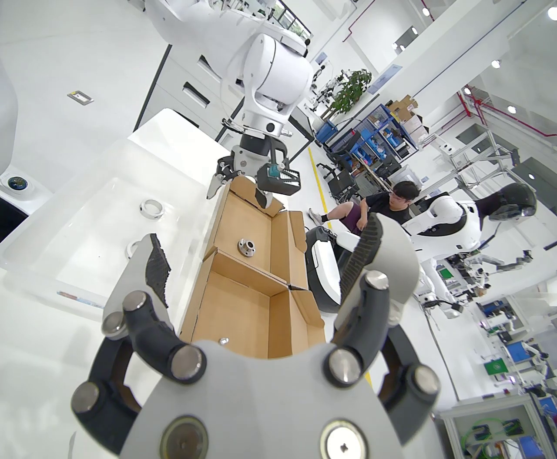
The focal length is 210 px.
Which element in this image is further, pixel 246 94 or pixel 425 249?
pixel 425 249

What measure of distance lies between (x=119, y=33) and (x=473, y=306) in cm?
796.5

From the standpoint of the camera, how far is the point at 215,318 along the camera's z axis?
423mm

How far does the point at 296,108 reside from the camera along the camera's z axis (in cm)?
118.6

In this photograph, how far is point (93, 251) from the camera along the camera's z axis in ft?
1.135

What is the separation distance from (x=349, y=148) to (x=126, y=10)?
4.366 m

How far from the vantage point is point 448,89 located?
4098 mm

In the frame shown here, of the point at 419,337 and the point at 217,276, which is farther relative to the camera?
the point at 419,337

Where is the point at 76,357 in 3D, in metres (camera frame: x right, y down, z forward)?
(-0.251, 0.180, 0.260)

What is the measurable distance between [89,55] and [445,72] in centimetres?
586.2

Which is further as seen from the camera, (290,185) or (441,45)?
(441,45)

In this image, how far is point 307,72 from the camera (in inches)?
12.79

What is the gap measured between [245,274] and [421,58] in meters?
5.632

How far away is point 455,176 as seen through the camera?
160.31 inches

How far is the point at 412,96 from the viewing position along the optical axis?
4263 mm

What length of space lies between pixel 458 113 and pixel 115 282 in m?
8.757

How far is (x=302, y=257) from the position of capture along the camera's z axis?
2.978 ft

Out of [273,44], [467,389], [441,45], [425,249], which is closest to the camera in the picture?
[273,44]

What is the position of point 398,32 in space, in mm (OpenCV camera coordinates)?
(3557, -5145, 5336)

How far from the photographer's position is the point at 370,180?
4277mm

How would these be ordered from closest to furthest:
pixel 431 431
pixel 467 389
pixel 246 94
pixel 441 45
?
pixel 246 94 < pixel 431 431 < pixel 467 389 < pixel 441 45

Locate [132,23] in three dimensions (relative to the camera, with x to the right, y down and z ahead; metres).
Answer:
(-1.834, -2.661, 2.659)

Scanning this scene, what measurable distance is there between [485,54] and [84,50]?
6529mm
